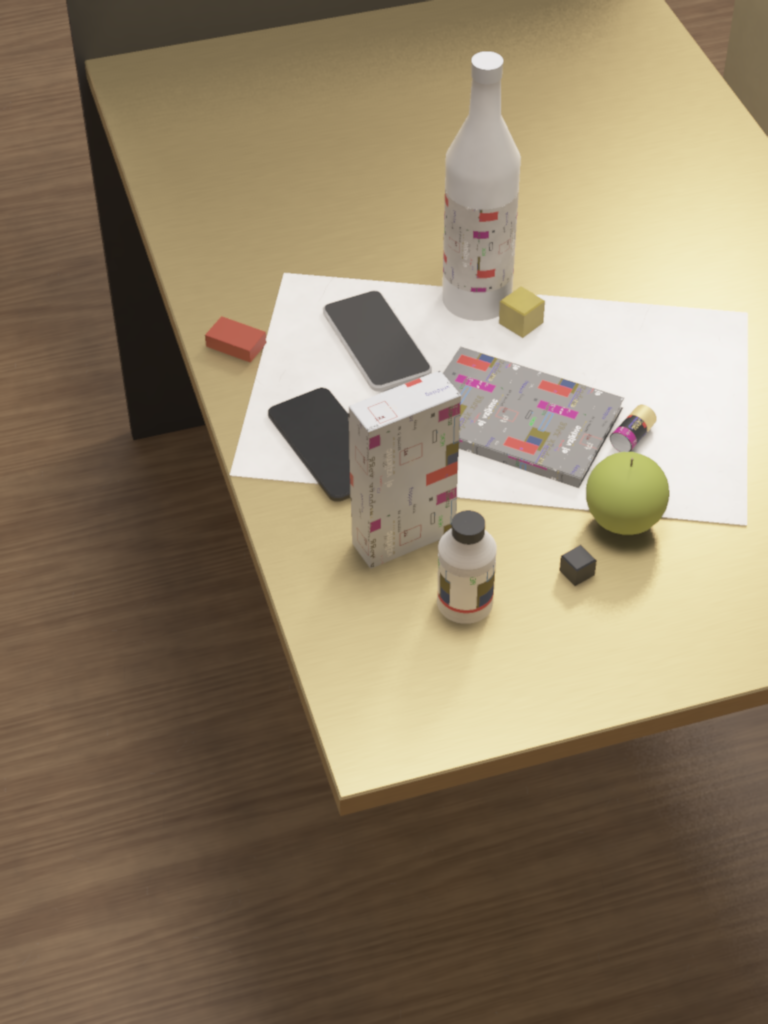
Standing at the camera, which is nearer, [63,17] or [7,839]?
[7,839]

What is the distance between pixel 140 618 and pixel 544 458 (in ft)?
3.058

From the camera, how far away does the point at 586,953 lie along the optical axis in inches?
86.67

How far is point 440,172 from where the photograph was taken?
214.0cm

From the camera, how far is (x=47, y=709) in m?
2.452

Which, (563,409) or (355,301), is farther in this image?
(355,301)

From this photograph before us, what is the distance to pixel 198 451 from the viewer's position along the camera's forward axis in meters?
2.780

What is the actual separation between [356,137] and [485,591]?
0.757 meters

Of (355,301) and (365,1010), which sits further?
(365,1010)

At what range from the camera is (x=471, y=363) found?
1.892 meters

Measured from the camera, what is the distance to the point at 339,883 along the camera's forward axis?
2.269m

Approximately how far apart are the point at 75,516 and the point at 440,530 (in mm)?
1079

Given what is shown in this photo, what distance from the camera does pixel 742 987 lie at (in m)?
2.170

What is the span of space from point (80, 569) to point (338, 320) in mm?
827

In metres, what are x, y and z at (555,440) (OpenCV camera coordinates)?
(0.171, -0.071, 1.815)

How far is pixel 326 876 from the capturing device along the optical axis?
2.275 metres

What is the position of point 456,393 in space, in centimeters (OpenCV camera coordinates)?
(6.4, -10.5, 162.0)
